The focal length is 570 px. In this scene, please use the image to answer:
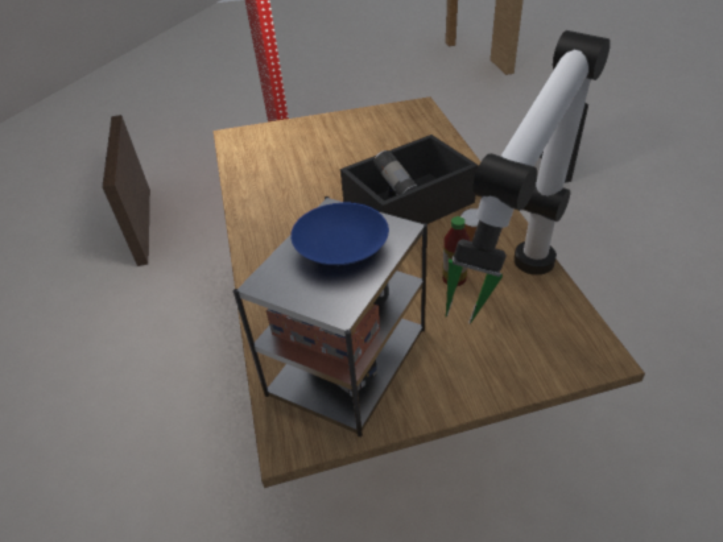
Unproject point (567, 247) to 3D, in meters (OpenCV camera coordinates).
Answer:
(0.912, -0.105, 2.475)

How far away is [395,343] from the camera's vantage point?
118.2 centimetres

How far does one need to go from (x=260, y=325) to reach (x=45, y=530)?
103.3 cm

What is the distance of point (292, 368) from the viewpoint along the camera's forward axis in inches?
45.34

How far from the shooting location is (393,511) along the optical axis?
5.440 ft

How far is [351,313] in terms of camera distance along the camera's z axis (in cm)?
88.0

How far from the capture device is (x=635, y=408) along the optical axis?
1.853m

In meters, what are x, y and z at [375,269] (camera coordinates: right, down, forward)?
(0.023, -0.002, 0.951)

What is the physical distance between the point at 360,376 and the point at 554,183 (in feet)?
1.932

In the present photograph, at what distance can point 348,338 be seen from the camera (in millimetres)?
856

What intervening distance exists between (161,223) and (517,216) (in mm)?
1869

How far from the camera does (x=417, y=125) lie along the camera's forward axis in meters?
1.888

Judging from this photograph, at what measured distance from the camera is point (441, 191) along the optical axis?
1.454 m

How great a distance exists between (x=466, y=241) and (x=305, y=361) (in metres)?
0.348

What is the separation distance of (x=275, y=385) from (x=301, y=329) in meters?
0.203

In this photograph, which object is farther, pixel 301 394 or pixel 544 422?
pixel 544 422

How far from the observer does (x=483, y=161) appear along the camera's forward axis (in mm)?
925

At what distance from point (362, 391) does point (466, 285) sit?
1.253 ft

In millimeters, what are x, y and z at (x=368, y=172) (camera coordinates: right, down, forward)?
(20, -265, 1538)
